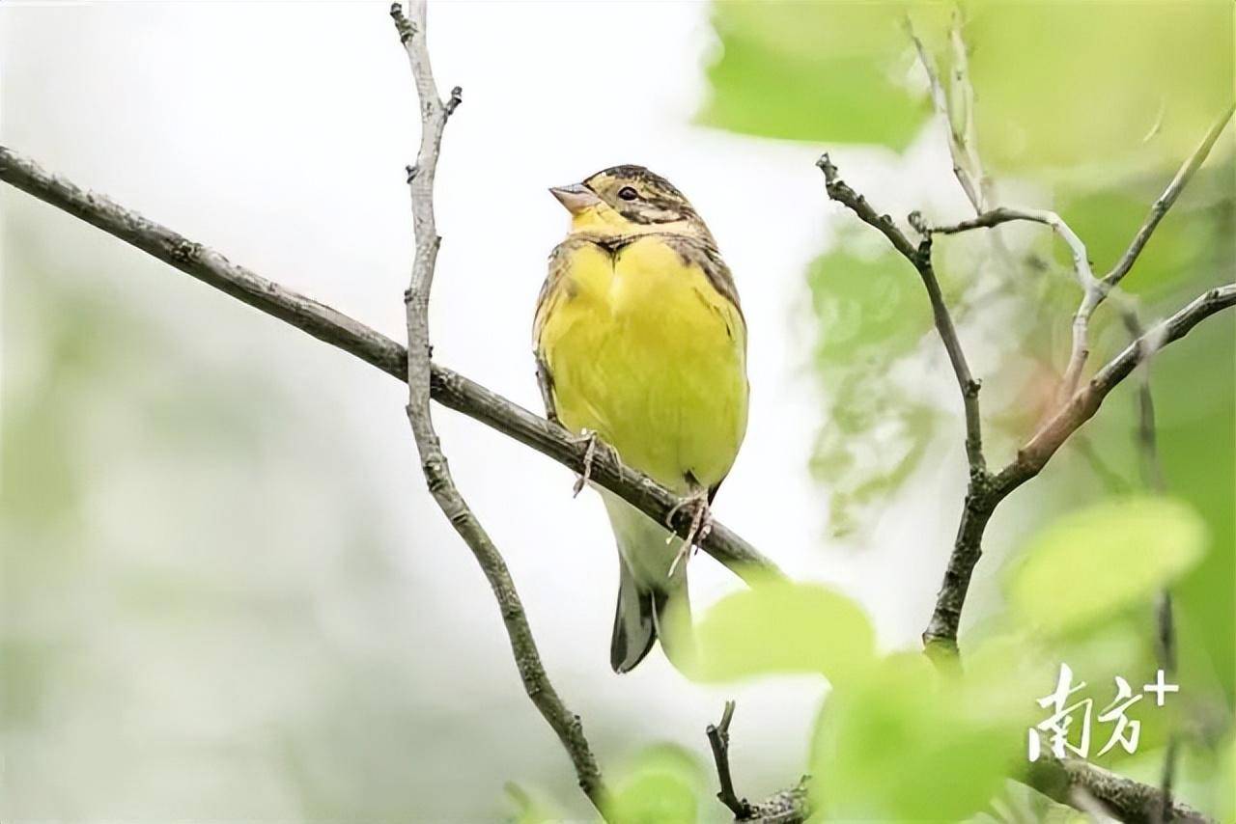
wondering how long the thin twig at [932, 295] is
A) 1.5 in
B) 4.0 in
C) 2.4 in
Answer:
B
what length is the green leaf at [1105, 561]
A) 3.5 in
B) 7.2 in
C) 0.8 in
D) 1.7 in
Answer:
D
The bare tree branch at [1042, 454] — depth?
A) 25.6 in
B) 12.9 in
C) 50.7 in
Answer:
A
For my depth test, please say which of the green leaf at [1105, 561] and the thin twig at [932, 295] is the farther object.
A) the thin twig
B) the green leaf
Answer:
A
